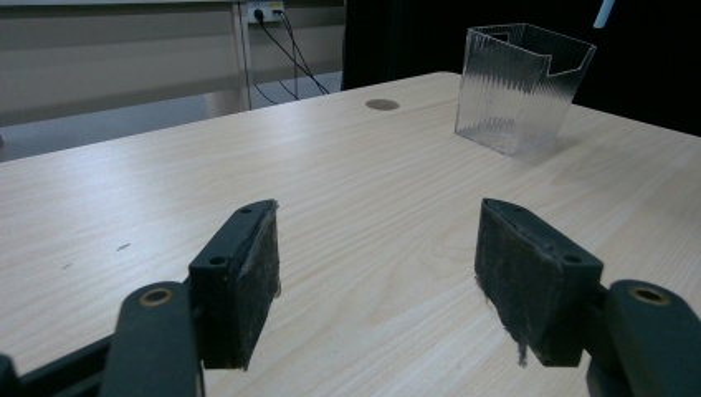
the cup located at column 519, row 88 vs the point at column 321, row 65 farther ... The point at column 321, row 65.
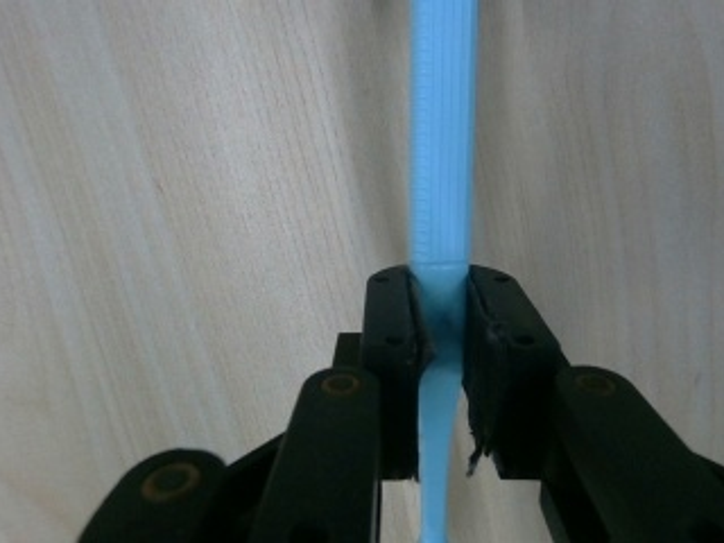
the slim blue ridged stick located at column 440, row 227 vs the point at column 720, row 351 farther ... The point at column 720, row 351.
